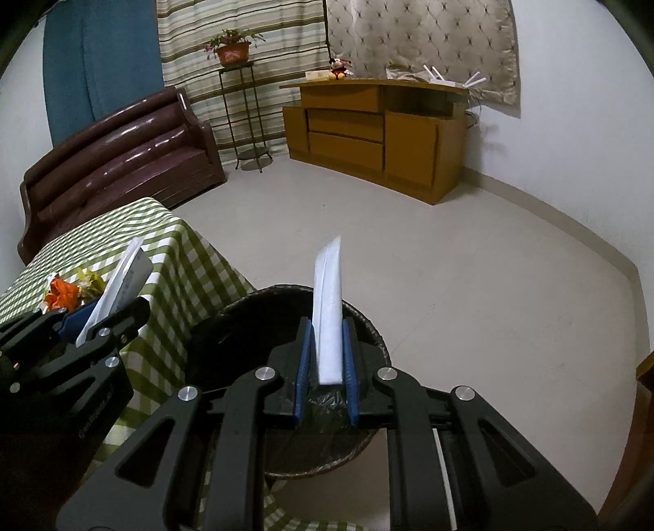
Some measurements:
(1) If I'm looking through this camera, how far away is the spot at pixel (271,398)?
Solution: Approximately 0.067 metres.
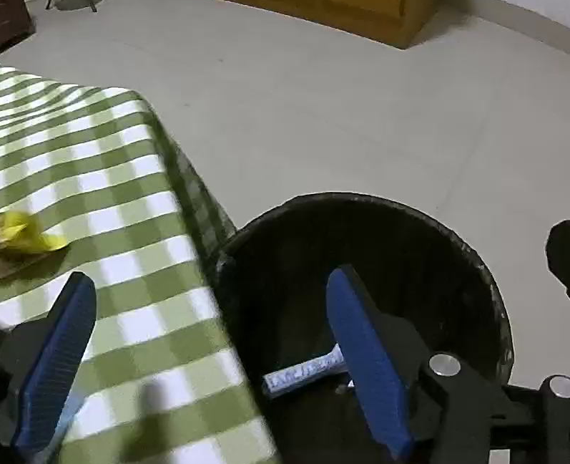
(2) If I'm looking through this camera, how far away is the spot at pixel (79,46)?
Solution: Approximately 1.288 metres.
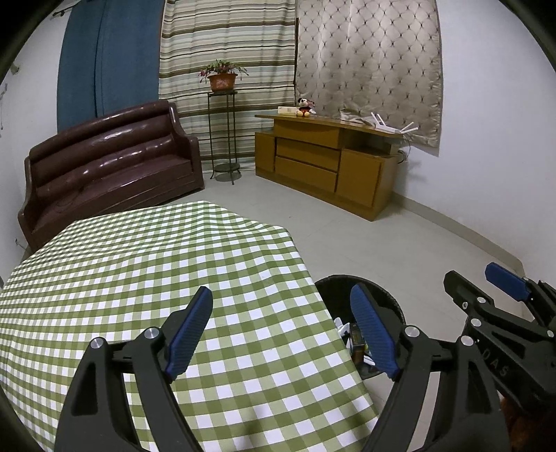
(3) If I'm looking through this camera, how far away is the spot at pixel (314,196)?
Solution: Approximately 1.633 metres.
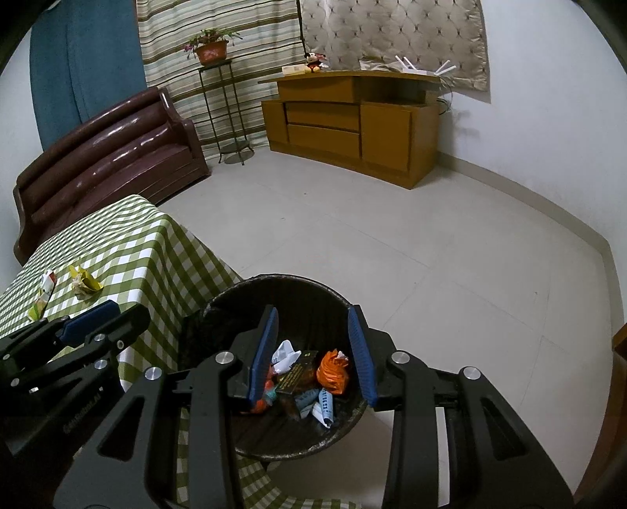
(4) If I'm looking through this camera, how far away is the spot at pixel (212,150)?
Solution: Approximately 1.744 metres.
